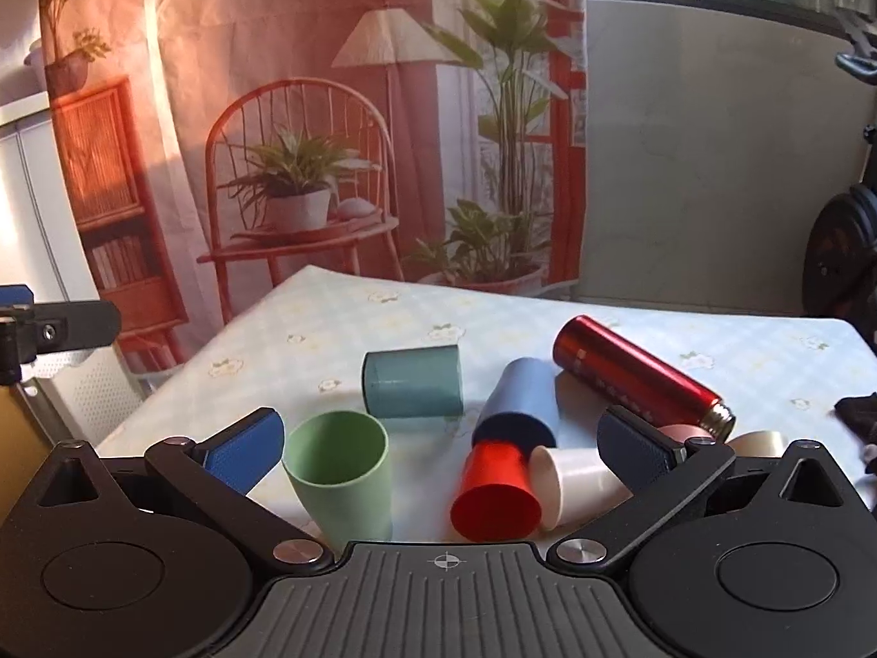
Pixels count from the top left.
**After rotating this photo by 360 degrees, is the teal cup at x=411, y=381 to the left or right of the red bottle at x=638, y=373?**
Left

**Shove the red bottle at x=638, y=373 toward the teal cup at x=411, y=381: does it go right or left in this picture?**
Left

